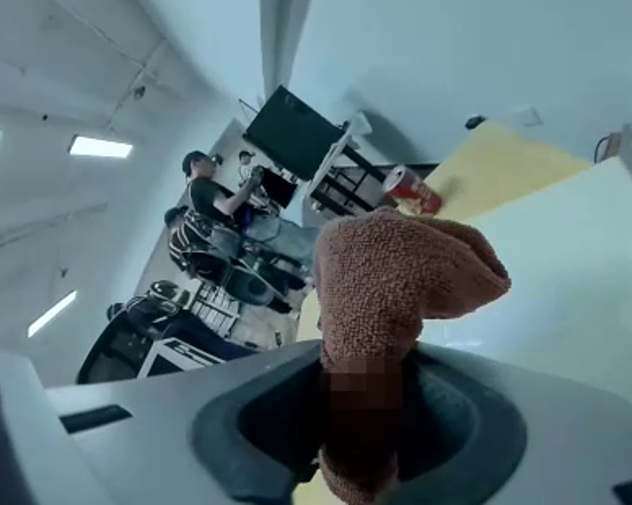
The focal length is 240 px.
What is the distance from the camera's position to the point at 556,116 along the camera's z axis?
1.668ft

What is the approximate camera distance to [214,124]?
4.037 metres

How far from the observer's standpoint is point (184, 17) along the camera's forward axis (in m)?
1.371

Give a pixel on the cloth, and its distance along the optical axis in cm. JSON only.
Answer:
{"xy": [398, 277], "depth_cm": 7.3}

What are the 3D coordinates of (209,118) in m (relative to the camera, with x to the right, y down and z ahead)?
(-2.001, -2.321, 3.971)

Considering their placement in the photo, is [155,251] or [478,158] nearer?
[478,158]

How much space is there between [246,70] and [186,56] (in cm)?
158.2

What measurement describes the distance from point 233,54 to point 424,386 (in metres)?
2.295

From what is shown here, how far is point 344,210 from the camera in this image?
184.5 centimetres

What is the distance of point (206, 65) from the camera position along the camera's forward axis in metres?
2.354

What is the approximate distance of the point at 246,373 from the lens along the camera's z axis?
0.077 meters

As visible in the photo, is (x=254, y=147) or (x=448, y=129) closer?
(x=448, y=129)

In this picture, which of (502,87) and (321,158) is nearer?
(502,87)

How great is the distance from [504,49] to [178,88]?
4.708 meters

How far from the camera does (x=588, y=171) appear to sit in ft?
0.353

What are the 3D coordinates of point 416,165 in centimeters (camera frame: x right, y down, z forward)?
(81.4, -71.4, 182.1)

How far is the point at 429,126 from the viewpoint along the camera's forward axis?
3.869ft

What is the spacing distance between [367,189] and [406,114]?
139.0cm
